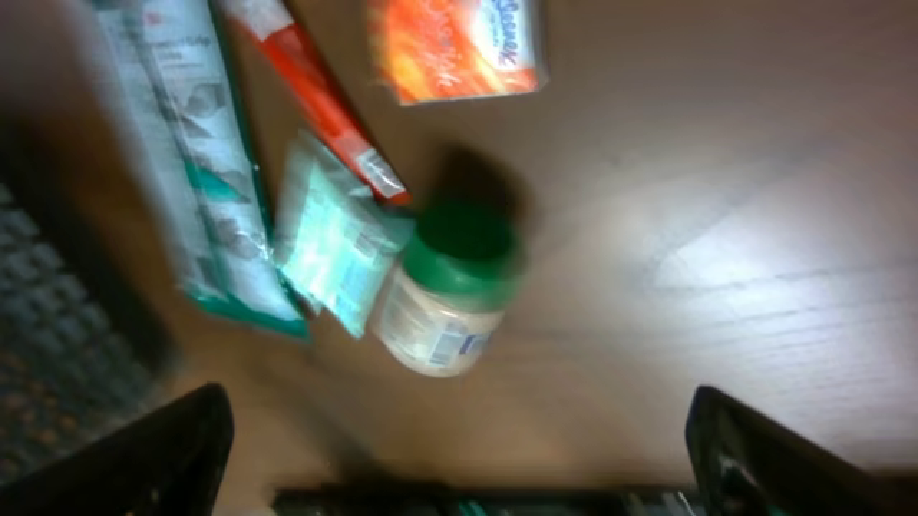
Query: From the orange pack near (453, 45), how far is the red packet near (326, 105)?
1) 18 centimeters
2) 10 centimeters
Result: 2) 10 centimeters
Query: Between the orange pack near (453, 45) and the red packet near (326, 105), which is at greater depth?
1) the orange pack
2) the red packet
Result: 2) the red packet
Query: What depth does the camera see the green lid at?
1) 14 centimeters
2) 22 centimeters
3) 9 centimeters
Result: 2) 22 centimeters
